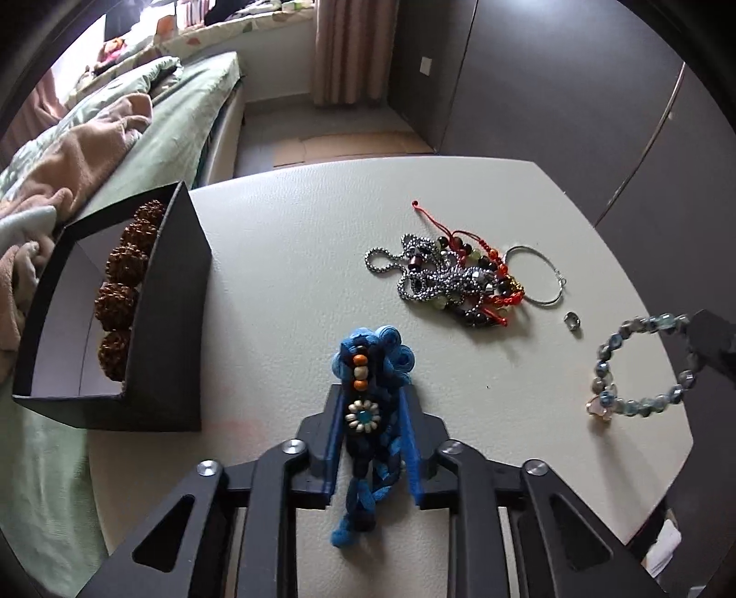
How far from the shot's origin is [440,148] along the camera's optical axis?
1023mm

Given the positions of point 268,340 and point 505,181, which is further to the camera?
point 505,181

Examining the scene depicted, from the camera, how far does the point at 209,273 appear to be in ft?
0.512

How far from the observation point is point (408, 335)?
148 mm

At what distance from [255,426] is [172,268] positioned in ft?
0.273

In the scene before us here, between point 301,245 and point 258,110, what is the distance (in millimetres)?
1653

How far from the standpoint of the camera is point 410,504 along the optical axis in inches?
4.21

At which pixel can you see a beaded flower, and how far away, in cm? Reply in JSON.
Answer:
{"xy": [364, 410], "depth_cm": 10.3}

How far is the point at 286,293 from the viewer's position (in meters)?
0.154

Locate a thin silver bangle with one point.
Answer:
(538,276)

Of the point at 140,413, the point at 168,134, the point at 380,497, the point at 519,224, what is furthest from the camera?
the point at 168,134

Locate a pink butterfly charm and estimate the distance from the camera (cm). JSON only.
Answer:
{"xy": [598, 408], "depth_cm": 12.4}

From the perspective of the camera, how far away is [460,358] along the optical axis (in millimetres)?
144

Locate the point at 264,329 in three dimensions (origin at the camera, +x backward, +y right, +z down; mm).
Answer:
(-142, -56, 5)

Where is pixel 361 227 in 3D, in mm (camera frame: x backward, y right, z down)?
(-182, -6, -61)

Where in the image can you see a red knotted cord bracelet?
(451, 281)

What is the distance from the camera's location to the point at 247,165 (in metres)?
0.944

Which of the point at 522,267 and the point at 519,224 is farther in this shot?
the point at 519,224

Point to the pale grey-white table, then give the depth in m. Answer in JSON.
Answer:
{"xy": [285, 258], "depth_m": 0.166}

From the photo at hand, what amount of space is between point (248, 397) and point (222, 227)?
0.124 metres

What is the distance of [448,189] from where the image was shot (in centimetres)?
21.4

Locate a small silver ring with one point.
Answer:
(573, 320)

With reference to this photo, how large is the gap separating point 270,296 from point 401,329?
0.075 m
